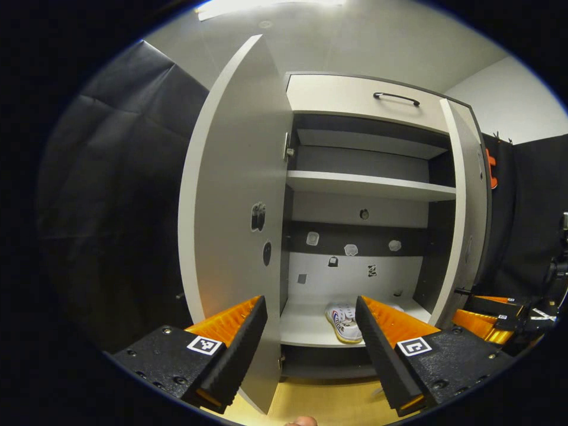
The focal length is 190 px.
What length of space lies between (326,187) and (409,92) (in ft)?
1.19

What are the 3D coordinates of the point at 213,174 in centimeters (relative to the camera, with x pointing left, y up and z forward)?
(5.2, 3.1, 12.9)

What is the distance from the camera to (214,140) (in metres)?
0.12

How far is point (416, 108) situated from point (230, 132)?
0.42m

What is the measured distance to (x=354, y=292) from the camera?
1.904ft

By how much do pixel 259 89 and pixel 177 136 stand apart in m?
0.53

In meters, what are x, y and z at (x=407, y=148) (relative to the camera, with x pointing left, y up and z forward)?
(-0.357, 0.225, 0.444)

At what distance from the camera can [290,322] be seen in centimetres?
45.4

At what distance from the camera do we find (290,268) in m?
0.62

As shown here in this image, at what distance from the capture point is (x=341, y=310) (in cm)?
45.5

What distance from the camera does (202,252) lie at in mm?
121

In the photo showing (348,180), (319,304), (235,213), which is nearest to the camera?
(235,213)

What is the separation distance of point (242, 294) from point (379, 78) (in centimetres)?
55.3

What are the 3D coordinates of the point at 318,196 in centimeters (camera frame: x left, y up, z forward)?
(-10.9, 6.2, 59.9)

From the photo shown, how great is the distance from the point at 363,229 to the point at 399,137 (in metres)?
0.34

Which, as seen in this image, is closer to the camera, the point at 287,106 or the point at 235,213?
the point at 235,213

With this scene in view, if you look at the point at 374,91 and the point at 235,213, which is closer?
the point at 235,213

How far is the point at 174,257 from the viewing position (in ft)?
1.90

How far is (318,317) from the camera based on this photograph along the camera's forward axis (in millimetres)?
478

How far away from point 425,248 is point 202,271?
69.1 cm

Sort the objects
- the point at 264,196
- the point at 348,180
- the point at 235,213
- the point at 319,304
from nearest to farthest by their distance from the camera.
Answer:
the point at 235,213 → the point at 264,196 → the point at 348,180 → the point at 319,304

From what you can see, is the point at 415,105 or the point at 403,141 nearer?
the point at 415,105

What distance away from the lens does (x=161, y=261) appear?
0.52m
